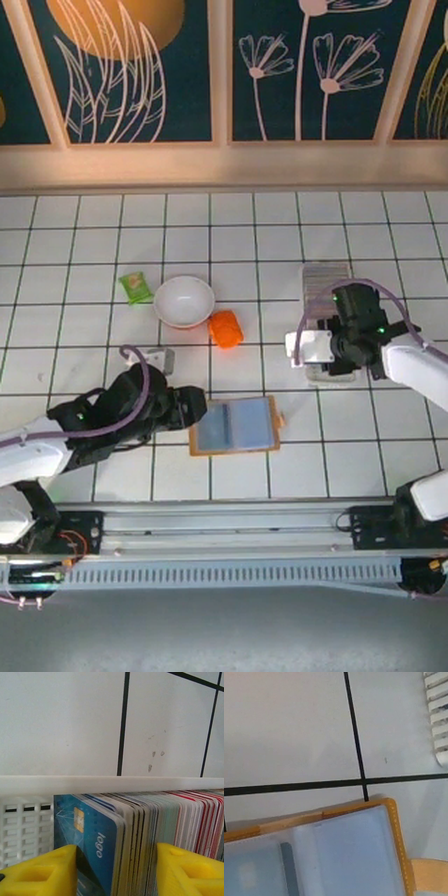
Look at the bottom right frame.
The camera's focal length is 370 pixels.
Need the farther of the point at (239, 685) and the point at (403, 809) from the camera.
The point at (403, 809) is more distant.
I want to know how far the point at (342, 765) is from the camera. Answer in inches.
Around 8.9 inches.
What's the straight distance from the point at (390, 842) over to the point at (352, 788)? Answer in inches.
Looks like 1.6 inches.
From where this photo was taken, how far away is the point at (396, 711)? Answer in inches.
The depth is 10.7 inches.
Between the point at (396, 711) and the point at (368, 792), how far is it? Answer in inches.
Just about 2.7 inches.
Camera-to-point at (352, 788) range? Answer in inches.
The depth is 9.0 inches.
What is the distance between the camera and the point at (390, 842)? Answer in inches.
It's about 9.1 inches away.
